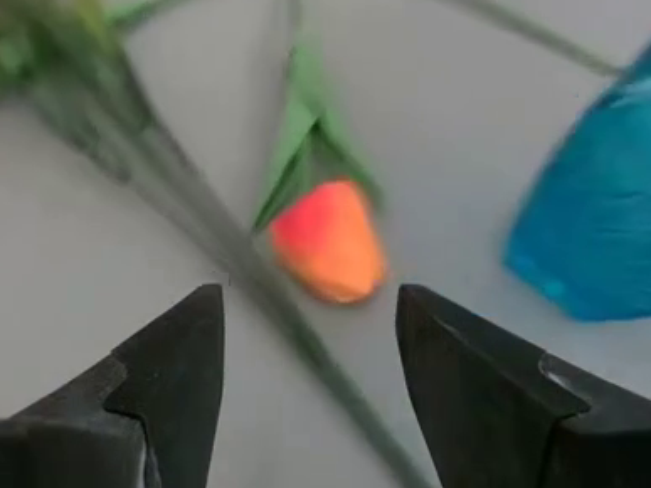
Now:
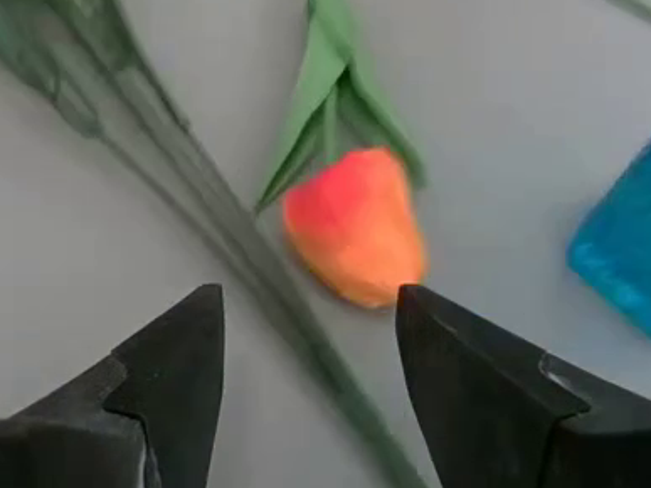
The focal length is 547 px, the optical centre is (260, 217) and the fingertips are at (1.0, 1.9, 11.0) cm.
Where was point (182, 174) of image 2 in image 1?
[193, 209]
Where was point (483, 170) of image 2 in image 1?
[433, 192]
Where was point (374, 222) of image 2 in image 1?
[343, 236]
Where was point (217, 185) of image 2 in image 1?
[221, 217]
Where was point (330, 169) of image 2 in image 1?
[306, 197]
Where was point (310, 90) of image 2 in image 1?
[289, 137]
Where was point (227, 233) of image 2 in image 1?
[231, 253]
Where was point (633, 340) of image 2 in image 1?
[562, 320]
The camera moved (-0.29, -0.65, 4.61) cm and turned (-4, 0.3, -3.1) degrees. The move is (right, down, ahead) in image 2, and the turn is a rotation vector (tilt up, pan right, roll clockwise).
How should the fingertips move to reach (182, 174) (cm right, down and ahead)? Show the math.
Same point in image 1: (193, 209)
Lens distortion: small
Without the rotation = (193, 209) rotated by (4, -0.3, 3.1) degrees = (191, 167)
Parallax in x = 191 − 182 = 9 px, too small to triangulate
Depth ≈ 16.9 cm
Right of the camera = (x − centre x) × depth ÷ focal length = (182 − 260) × 16.9 ÷ 547 = -2.4 cm
Down from the camera = (y − centre y) × depth ÷ focal length = (174 − 217) × 16.9 ÷ 547 = -1.3 cm
Offset = (right, down, depth) − fingertips = (-2.4, -1.3, 16.9) − (1.0, 1.9, 11.0) = (-3.4, -3.2, 5.9) cm
Is that point where the fingertips would close? no
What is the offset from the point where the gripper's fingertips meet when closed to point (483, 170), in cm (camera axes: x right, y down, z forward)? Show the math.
Same point in image 1: (433, 192)
Lens distortion: small
Without the rotation = (433, 192) rotated by (4, -0.3, 3.1) degrees = (433, 163)
Parallax in x = 433 − 483 = -50 px
Pixels from centre = 433 − 260 = 173 px
Depth = (focal length × move right − pixels from centre × move ahead) ÷ parallax = (547 × (-0.29) − 173 × 4.61) ÷ (-50) = (-158.63 − 797.53) ÷ (-50) = -956.16 ÷ (-50) = 19.1 cm
Right of the camera = (x − centre x) × depth ÷ focal length = (483 − 260) × 19.1 ÷ 547 = 7.8 cm
Down from the camera = (y − centre y) × depth ÷ focal length = (170 − 217) × 19.1 ÷ 547 = -1.6 cm
Offset = (right, down, depth) − fingertips = (7.8, -1.6, 19.1) − (1.0, 1.9, 11.0) = (6.8, -3.5, 8.1) cm
Is that point where the fingertips would close? no
